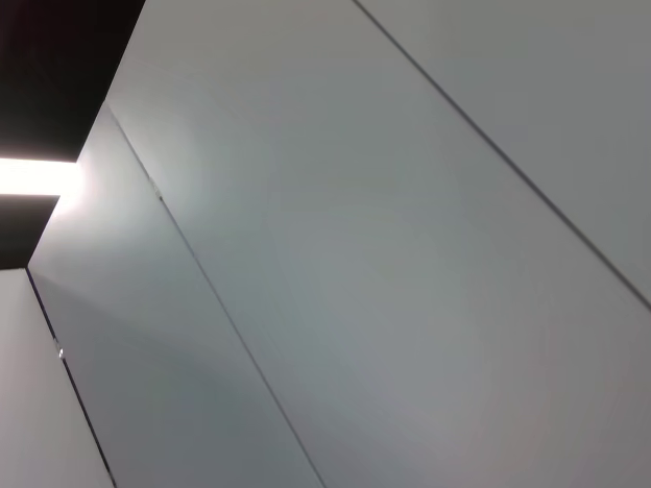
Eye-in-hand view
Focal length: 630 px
1. Which is closer: the point at column 155, row 391, the point at column 292, row 267?
the point at column 292, row 267
2. How far is it from the point at column 372, row 322 over to the point at column 274, row 216? Use millimeters. Roughly is fine.
approximately 195 mm
3. I'd like to know the distance between the point at column 298, row 132 and the point at column 292, row 267. Use millimeters. Roughly is fine.
approximately 165 mm
4. What is the distance between the camera and the point at column 193, row 390? Use millimeters. Roughly is fine.
approximately 909 mm
5. Let me know the depth of the point at column 372, row 322. Use millimeters. Roughly is fine.
approximately 698 mm
6. I want to know how far the point at column 221, row 342 is from the camera. Use millimeters. Roughly is fine.
approximately 871 mm
7. Estimate how far from the lens the point at column 274, row 216 is. Use millimeters. Roughly is fine.
approximately 796 mm
8. Give me the range from the camera to the point at column 298, row 132. Use millimeters. Roughly is fine.
approximately 767 mm
